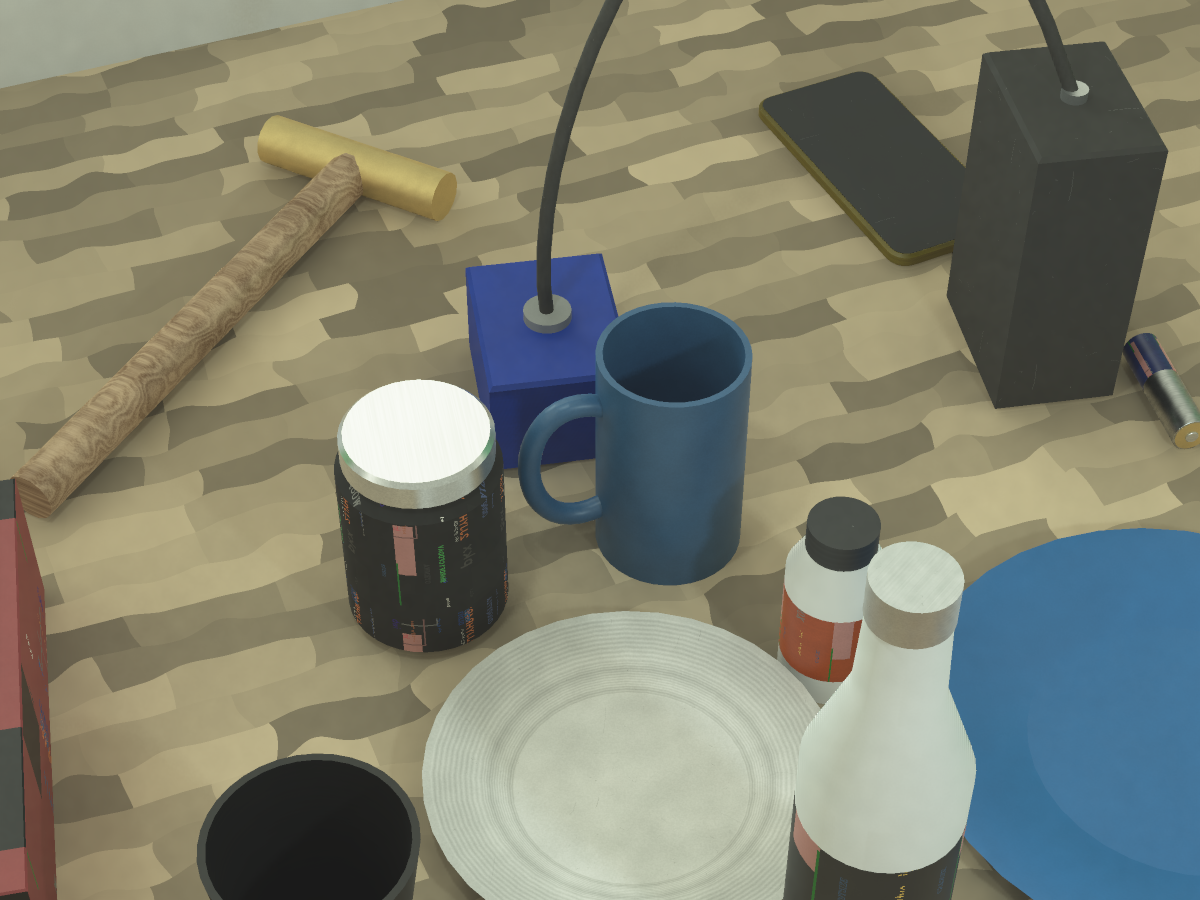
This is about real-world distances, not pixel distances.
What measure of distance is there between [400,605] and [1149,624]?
329 millimetres

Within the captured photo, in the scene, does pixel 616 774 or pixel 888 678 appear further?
pixel 616 774

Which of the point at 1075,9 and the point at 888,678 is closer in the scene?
the point at 888,678

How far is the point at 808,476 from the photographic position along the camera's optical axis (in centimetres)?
103.7

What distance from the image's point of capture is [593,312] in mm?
1038

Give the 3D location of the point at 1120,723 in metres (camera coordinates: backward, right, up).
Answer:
(-0.927, 0.220, -0.116)

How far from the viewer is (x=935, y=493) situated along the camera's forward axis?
102.9 centimetres

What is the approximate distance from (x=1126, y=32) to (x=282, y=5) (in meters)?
0.50

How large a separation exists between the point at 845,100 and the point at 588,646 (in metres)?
0.43

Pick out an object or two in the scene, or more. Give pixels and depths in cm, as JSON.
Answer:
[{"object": "plate", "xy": [619, 764], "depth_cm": 91.1}, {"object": "hammer", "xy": [233, 292], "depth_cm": 109.5}]

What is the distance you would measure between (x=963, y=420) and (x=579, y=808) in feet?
0.98

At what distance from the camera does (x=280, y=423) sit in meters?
1.06

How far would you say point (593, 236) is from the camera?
1164 millimetres

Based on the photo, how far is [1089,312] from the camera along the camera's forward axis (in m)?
1.03

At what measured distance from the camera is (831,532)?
888mm

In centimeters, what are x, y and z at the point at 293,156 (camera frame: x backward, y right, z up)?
(-118.4, -16.5, 15.8)

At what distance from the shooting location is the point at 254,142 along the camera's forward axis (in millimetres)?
1222
